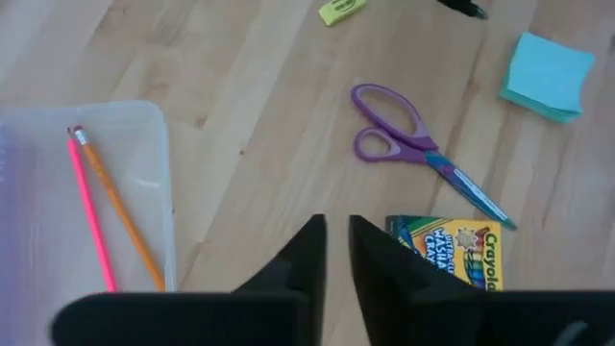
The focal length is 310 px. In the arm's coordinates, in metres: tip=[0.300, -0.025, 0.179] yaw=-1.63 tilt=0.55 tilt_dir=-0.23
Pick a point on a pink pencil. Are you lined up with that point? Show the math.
Pink pencil: at (73, 147)
Where the gripper would land: (301, 235)
Offset right in the picture: about -0.210 m
Offset up in the picture: about 0.078 m
Picture right, in the arm's axes = (cos(yaw), sin(yaw)) = (cos(-1.63), sin(-1.63)) = (-0.059, -0.998)
Picture up, in the arm's axes = (-sin(yaw), cos(yaw)) = (0.998, -0.059)
Move = offset right * picture right + offset up * picture up = -0.210 * (-0.059, -0.998) + 0.078 * (0.998, -0.059) = (0.090, 0.205) m
New position = tip + move = (0.300, -0.025) + (0.090, 0.205) = (0.390, 0.180) m
Distance to move = sqrt(0.090^2 + 0.205^2) = 0.224 m
Lined up (within 0.02 m)? 0.224 >= 0.02, so no
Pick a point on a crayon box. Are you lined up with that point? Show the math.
Crayon box: at (457, 243)
Where the gripper would land: (301, 235)
Offset right in the picture: about 0.137 m
Offset up in the picture: about -0.009 m
Picture right, in the arm's axes = (cos(yaw), sin(yaw)) = (cos(-1.63), sin(-1.63)) = (-0.059, -0.998)
Picture up, in the arm's axes = (-sin(yaw), cos(yaw)) = (0.998, -0.059)
Move = offset right * picture right + offset up * picture up = 0.137 * (-0.059, -0.998) + (-0.009) * (0.998, -0.059) = (-0.017, -0.136) m
New position = tip + move = (0.300, -0.025) + (-0.017, -0.136) = (0.283, -0.161) m
Distance to move = sqrt((-0.017)^2 + (-0.136)^2) = 0.137 m
Lined up (within 0.02 m)? 0.137 >= 0.02, so no
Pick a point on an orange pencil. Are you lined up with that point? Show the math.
Orange pencil: at (92, 157)
Where the gripper would land: (301, 235)
Offset right in the picture: about -0.191 m
Offset up in the picture: about 0.070 m
Picture right, in the arm's axes = (cos(yaw), sin(yaw)) = (cos(-1.63), sin(-1.63)) = (-0.059, -0.998)
Picture up, in the arm's axes = (-sin(yaw), cos(yaw)) = (0.998, -0.059)
Move = offset right * picture right + offset up * picture up = -0.191 * (-0.059, -0.998) + 0.070 * (0.998, -0.059) = (0.081, 0.186) m
New position = tip + move = (0.300, -0.025) + (0.081, 0.186) = (0.381, 0.161) m
Distance to move = sqrt(0.081^2 + 0.186^2) = 0.203 m
Lined up (within 0.02 m)? 0.203 >= 0.02, so no
